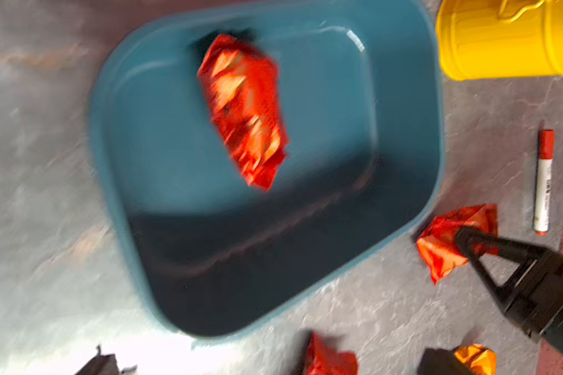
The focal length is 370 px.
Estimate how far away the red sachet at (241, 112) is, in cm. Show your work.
Actual size: about 4.2 cm
Opposite edges: (212, 122), (278, 101)
Size in pixels = sqrt((278 - 212)^2 + (122 - 101)^2) = 69 px
Distance = focal length * actual size / size in pixels = 370 * 4.2 / 69 = 22.5 cm
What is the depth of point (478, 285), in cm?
48.6
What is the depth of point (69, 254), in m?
0.218
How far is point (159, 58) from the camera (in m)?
0.226
